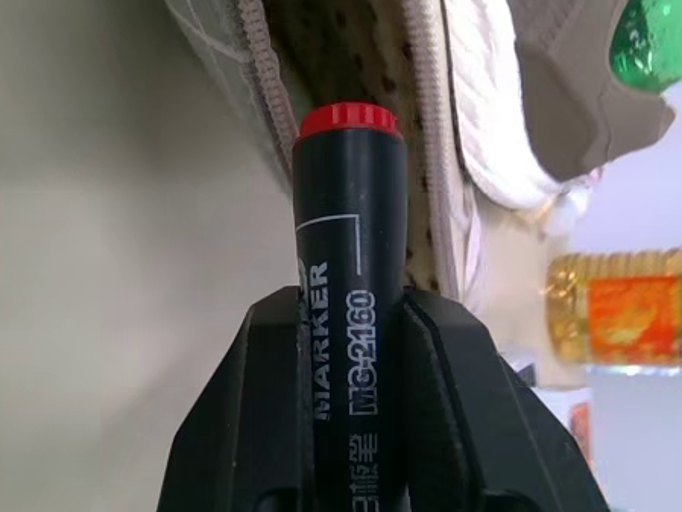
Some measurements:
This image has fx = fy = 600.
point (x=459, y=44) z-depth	14 inches
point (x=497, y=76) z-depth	14 inches
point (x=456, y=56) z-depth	14 inches
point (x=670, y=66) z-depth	13 inches
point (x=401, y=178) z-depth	4 inches
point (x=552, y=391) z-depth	14 inches
